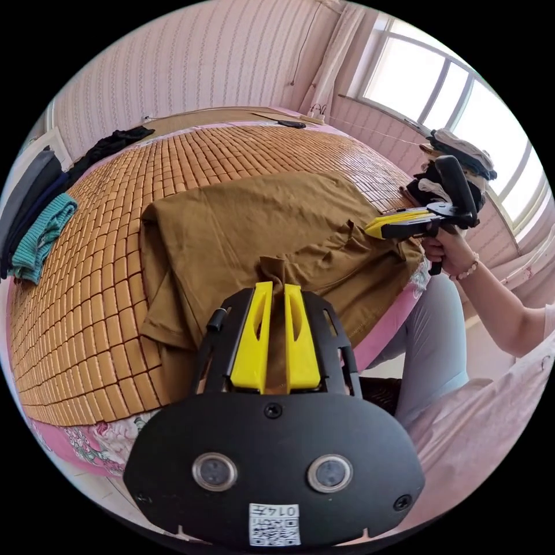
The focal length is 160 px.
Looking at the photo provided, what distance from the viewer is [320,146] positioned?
1.865ft

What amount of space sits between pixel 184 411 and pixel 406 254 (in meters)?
0.418

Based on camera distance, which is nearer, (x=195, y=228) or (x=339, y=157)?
(x=195, y=228)

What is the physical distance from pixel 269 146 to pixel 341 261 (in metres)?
0.524

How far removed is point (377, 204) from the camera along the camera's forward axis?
389 mm

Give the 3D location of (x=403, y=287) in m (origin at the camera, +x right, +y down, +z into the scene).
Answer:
(0.230, 0.008, 0.252)

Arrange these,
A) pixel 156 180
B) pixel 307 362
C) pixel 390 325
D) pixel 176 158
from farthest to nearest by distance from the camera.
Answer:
1. pixel 176 158
2. pixel 156 180
3. pixel 390 325
4. pixel 307 362

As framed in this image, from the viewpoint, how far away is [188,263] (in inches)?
7.20

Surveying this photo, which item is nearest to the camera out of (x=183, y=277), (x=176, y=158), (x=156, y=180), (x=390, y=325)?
(x=183, y=277)

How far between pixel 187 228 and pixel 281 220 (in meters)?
0.146

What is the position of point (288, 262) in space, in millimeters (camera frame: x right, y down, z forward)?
(13, -30, 225)

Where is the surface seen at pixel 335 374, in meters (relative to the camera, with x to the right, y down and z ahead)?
(0.024, 0.039, 0.062)

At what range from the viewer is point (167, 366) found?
0.455 ft

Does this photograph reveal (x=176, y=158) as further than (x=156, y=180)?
Yes

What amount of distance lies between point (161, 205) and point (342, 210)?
335 millimetres

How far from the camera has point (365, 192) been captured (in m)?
0.411

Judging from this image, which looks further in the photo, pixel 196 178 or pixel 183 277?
pixel 196 178

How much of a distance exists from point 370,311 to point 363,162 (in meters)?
0.767

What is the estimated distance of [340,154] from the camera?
570 millimetres

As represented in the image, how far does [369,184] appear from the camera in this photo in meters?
0.452

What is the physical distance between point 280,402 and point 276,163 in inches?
20.62

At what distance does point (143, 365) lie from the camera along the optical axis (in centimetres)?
13.8

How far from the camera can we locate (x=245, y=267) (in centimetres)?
20.7
